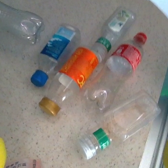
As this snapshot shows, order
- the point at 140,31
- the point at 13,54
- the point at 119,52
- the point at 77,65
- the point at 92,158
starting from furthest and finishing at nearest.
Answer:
the point at 140,31 → the point at 13,54 → the point at 119,52 → the point at 77,65 → the point at 92,158

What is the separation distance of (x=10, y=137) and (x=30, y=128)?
0.129 feet

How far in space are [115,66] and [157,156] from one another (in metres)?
0.193

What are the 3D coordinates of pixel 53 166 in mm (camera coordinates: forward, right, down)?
(332, -54, 146)

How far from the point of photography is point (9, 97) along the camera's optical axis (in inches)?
15.23

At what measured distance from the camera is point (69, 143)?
13.93 inches

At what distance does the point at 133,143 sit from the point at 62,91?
0.170m

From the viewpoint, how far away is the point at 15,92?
39.3cm

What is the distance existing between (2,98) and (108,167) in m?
0.248

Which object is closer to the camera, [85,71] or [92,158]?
[92,158]

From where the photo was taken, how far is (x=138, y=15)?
1.796 ft

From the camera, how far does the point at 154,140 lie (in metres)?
0.374

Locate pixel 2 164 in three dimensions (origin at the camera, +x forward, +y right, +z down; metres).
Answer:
(0.091, -0.040, 0.040)

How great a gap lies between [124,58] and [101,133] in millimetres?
164

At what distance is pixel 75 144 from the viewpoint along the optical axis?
1.161 feet

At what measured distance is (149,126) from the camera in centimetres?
38.5

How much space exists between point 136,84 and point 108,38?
12.5 cm

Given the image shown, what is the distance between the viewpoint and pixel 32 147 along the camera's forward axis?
1.127 feet

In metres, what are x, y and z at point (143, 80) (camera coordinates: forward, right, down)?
(0.439, 0.140, -0.007)

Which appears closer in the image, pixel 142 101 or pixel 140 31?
pixel 142 101

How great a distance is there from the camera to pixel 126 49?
1.325 ft

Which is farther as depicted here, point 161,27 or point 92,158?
point 161,27

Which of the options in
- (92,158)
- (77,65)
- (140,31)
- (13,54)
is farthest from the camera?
(140,31)
